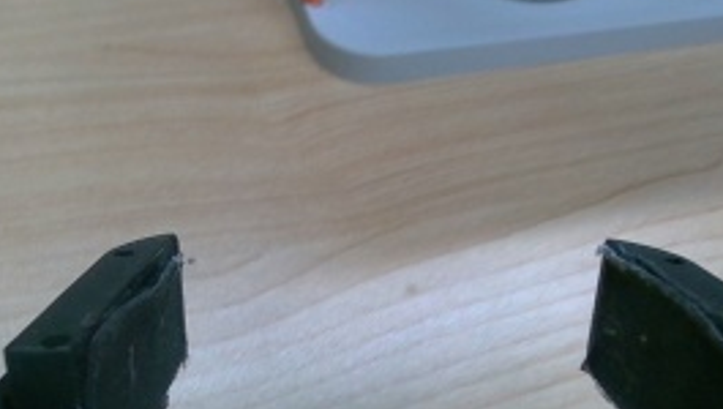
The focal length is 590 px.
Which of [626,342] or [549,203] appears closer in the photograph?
[626,342]

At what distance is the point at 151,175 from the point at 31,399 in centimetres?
11.7

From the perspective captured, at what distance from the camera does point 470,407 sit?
0.142m

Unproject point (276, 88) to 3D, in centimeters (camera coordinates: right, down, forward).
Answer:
(-2.9, -3.9, 20.1)

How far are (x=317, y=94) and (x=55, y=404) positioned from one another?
15.3cm

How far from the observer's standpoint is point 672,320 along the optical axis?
0.079m

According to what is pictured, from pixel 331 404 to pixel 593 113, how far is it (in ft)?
0.460

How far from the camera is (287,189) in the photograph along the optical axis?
0.176 m

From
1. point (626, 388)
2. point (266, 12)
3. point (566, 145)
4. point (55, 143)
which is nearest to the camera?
point (626, 388)

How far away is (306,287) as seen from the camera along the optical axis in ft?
0.513

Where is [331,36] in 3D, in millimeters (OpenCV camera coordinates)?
(-10, -57, 204)

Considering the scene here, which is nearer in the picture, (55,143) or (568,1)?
(55,143)

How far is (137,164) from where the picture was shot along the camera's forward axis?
0.174m

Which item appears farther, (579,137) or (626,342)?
(579,137)

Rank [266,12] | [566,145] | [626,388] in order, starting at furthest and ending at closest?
[266,12], [566,145], [626,388]

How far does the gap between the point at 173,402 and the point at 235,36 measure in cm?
13.4

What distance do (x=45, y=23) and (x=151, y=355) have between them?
0.175 meters

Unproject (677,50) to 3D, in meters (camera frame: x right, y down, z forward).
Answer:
(0.124, -0.060, 0.241)

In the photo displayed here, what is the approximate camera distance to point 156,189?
0.170 meters

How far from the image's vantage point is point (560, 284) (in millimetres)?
167

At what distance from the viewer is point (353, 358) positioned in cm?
14.6

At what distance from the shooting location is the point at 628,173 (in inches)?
7.76

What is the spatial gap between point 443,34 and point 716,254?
11.3 cm
